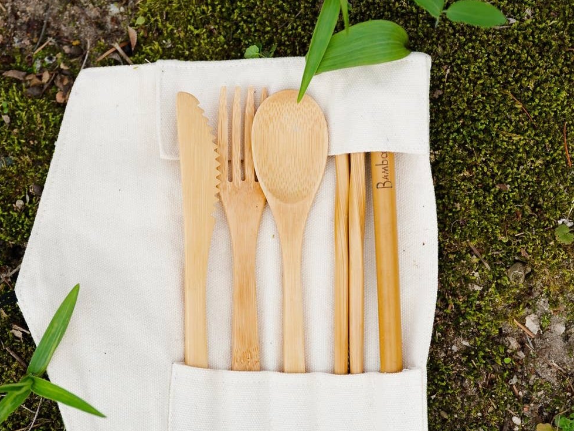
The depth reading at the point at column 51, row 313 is 16.5 in.
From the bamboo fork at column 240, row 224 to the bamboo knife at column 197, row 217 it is 0.9 in.
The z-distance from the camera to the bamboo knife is 16.4 in.
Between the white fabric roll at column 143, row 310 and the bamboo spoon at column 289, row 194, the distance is 3.7 in.
